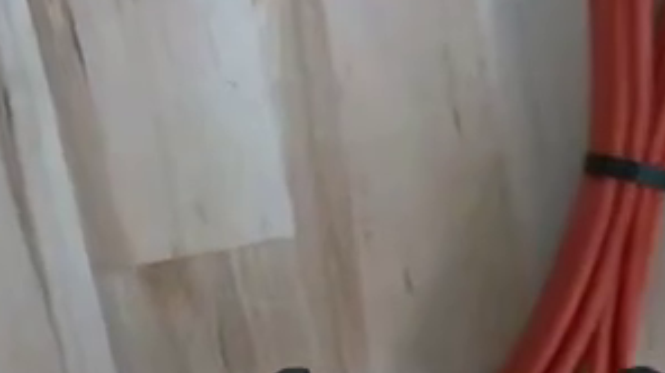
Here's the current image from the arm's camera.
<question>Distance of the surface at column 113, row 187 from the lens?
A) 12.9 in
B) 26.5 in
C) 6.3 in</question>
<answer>C) 6.3 in</answer>
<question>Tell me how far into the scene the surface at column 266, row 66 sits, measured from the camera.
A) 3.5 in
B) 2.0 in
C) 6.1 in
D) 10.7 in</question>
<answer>C) 6.1 in</answer>
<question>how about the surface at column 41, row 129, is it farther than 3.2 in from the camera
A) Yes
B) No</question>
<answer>A) Yes</answer>
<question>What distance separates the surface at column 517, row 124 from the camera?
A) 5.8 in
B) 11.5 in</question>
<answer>A) 5.8 in</answer>
